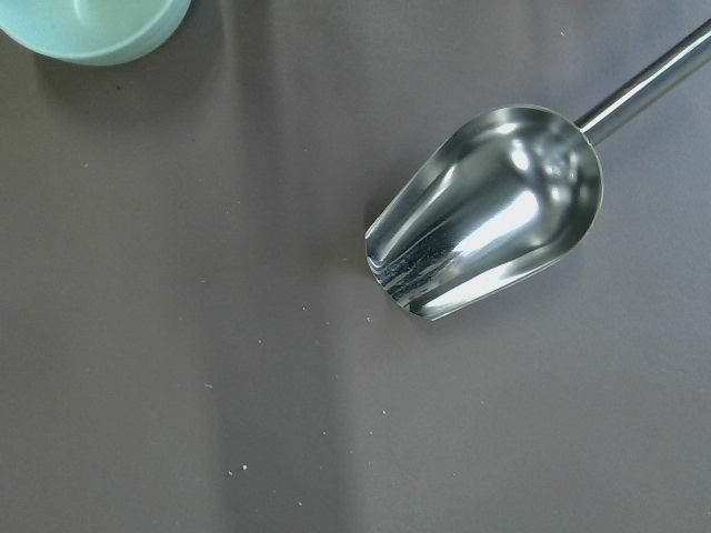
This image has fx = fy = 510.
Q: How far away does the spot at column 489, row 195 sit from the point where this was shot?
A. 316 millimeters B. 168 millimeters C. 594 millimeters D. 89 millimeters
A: A.
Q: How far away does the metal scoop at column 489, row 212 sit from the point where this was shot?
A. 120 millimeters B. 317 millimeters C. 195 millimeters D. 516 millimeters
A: B.
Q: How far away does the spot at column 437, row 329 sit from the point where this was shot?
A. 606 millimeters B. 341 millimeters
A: B.
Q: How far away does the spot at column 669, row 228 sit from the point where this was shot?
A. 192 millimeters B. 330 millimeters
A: B.
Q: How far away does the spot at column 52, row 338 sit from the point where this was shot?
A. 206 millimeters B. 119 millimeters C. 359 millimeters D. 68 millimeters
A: C.
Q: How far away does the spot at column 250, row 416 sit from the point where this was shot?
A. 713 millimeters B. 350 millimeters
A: B.
